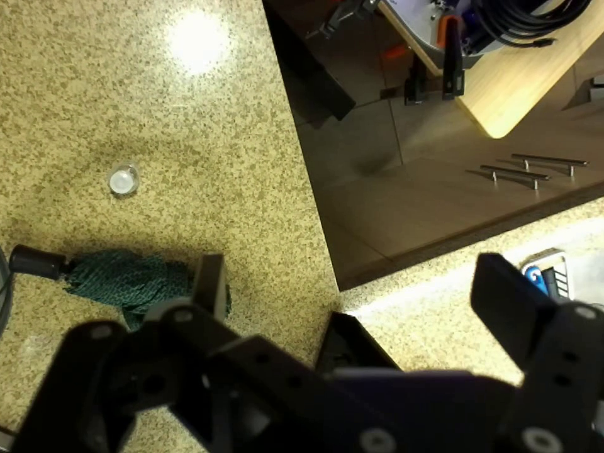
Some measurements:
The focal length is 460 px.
Estimate the camera's range to the spot at x=484, y=314. Around 15.9 centimeters.
Need the closer of the spot at x=513, y=289 and the spot at x=73, y=23 to the camera. The spot at x=513, y=289.
From where the camera stands, is the spot at x=184, y=62 or the spot at x=360, y=50 closer? The spot at x=184, y=62.
how far the spot at x=484, y=314 from the spot at x=184, y=62 Around 51.5 centimeters.
What's the camera depth reading for the spot at x=121, y=125? Around 56.4 centimeters.
Tell me how far into the scene the spot at x=56, y=66 sits, measured from the camera. Around 52.9 centimeters.
Distance, the spot at x=360, y=50 to the spot at x=73, y=23? Around 113.2 centimeters.
